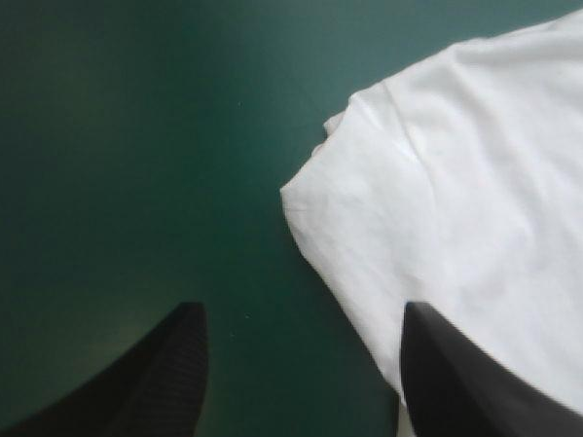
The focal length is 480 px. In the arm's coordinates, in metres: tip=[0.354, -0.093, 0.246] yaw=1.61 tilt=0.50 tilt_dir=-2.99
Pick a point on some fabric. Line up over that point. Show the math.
Fabric: at (458, 190)
Going straight down, the gripper lands at: (323, 301)
Offset right in the image ≈ 0.080 m
Offset up in the image ≈ 0.062 m
Image right, in the arm's axes = (cos(yaw), sin(yaw)) = (cos(1.61), sin(1.61)) = (-0.039, 0.999)
Image up, in the arm's axes = (-sin(yaw), cos(yaw)) = (-0.999, -0.039)
Move = offset right × image right + offset up × image up = 0.080 × (-0.039, 0.999) + 0.062 × (-0.999, -0.039) = (-0.065, 0.078) m
New position = tip + move = (0.354, -0.093) + (-0.065, 0.078) = (0.289, -0.015) m
Length of the move = √((-0.065)² + 0.078²) = 0.102 m
Lined up before the move (within 0.02 m)? 0.102 ≥ 0.02, so no
